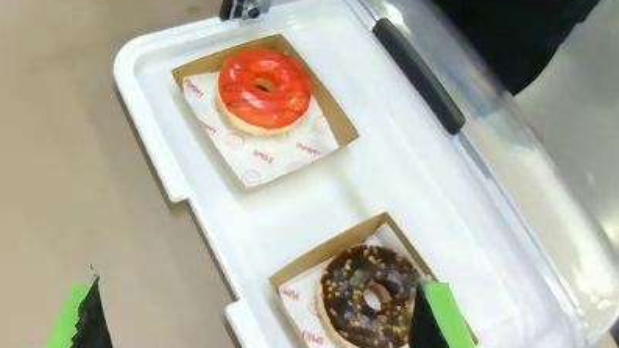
(1) Now find how far the chocolate donut located at (368,322) is from the red glazed donut located at (265,94).
Solution: about 8.9 inches
(2) To grasp the red glazed donut located at (265,94), what opening width is needed?
Solution: about 3.5 inches
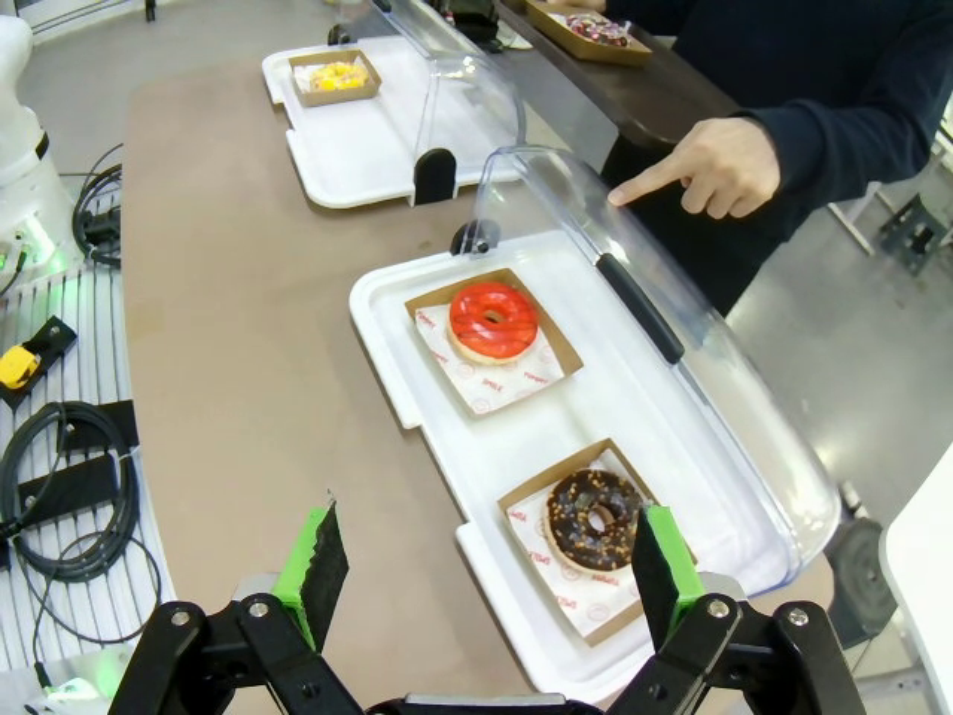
(3) Now find how far the brown box located at (633,55) is from the cardboard box located at (568,358).
Solution: about 15.4 inches
(4) To grasp the red-glazed donut located at (495,323), what opening width is needed?
Solution: about 3.4 inches
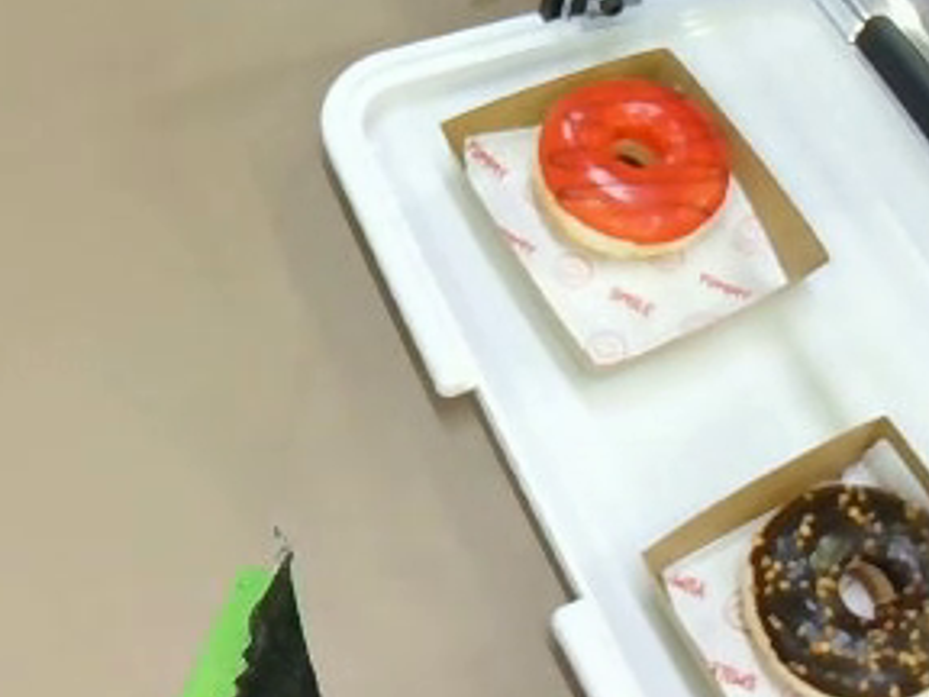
(5) Now find how far the chocolate donut located at (843,534) is from the cardboard box located at (795,243).
Solution: about 5.7 inches
